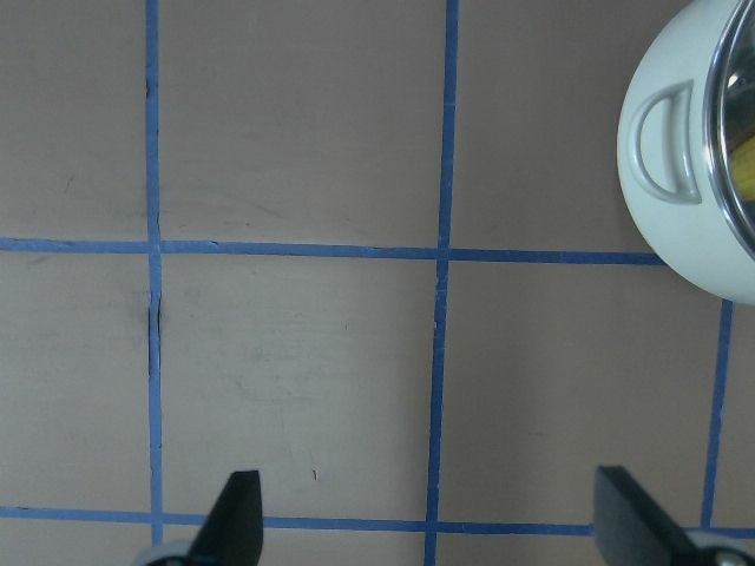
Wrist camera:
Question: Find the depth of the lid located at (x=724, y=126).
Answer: 30.9 cm

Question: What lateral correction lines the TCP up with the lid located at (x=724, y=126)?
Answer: right by 18.3 cm

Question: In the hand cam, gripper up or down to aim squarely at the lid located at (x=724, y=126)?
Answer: up

